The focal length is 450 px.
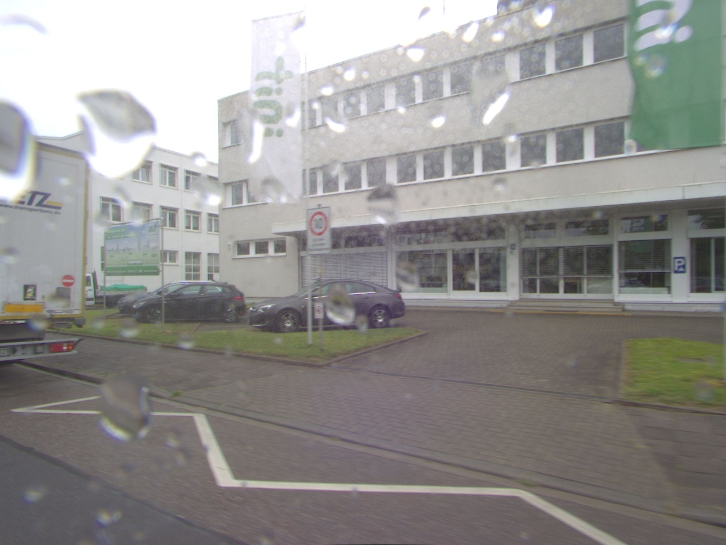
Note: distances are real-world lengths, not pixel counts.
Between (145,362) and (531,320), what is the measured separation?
11578 mm

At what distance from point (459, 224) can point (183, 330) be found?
12240 mm

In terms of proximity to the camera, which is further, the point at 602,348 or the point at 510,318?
the point at 510,318

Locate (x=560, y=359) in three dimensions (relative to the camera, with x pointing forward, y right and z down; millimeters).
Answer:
(8172, 3686, 1549)

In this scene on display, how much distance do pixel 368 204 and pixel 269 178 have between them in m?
13.5

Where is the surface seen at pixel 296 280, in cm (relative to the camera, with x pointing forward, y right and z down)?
(2521, -369, 43)

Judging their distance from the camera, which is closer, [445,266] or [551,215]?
[551,215]

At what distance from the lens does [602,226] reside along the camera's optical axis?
21.1 m

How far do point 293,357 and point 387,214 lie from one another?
41.5ft

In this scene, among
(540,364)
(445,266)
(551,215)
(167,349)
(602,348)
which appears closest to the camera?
(540,364)

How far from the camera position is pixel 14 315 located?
714 cm

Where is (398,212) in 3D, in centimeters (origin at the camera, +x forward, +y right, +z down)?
(1985, 157, -256)

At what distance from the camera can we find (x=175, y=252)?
135 ft

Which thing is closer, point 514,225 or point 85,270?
point 85,270

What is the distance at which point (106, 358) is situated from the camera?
30.2ft

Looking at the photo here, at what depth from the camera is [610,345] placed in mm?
9590

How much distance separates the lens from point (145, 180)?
40279 millimetres

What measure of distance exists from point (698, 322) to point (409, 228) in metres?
11.9

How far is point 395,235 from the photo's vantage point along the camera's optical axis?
22.2m

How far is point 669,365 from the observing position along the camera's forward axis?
6.94 metres

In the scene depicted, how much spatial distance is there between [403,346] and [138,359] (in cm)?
544

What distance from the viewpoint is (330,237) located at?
8658mm

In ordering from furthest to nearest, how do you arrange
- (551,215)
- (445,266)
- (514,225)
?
(445,266)
(514,225)
(551,215)
